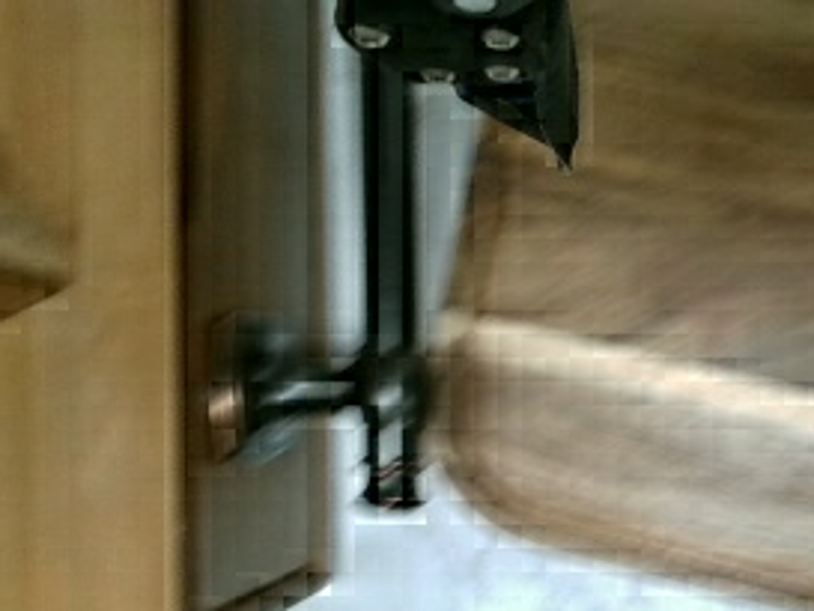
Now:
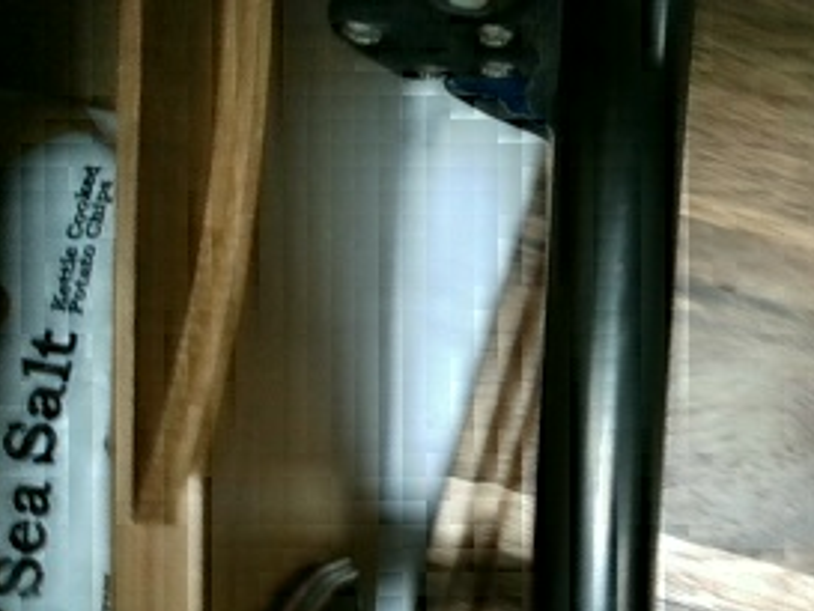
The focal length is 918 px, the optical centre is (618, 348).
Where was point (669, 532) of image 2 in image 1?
[565, 335]
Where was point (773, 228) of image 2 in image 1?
[614, 160]
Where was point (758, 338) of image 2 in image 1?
[610, 222]
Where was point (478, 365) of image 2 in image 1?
[454, 246]
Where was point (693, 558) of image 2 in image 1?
[580, 350]
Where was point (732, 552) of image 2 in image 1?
[602, 346]
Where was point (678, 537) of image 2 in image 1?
[571, 339]
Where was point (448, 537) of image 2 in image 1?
[441, 345]
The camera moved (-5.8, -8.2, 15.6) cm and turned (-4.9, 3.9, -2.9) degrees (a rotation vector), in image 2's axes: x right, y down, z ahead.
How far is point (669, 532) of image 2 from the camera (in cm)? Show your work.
Match in image 1: (565, 335)
Lens distortion: small
Corrected for the turn = (565, 335) rotated by (4.9, -3.9, 2.9) degrees = (504, 252)
Disparity in y = 252 - 532 = -280 px
Pixels from centre = 252 - 348 = -96 px
Depth = (focal length * move down - pixels from centre * move ahead) / disparity = (918 * (-8.2) - (-96) * 15.6) / (-280) = (-7527.6 - (-1497.6)) / (-280) = -6030 / (-280) = 21.5 cm
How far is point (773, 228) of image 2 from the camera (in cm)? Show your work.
Match in image 1: (614, 160)
Lens distortion: small
Corrected for the turn = (614, 160) rotated by (4.9, -3.9, 2.9) degrees = (562, 74)
Disparity in x = 562 - 773 = -211 px
Pixels from centre = 562 - 618 = -56 px
Depth = (focal length * move right - pixels from centre * move ahead) / disparity = (918 * (-5.8) - (-56) * 15.6) / (-211) = (-5324.4 - (-873.6)) / (-211) = -4450.8 / (-211) = 21.1 cm
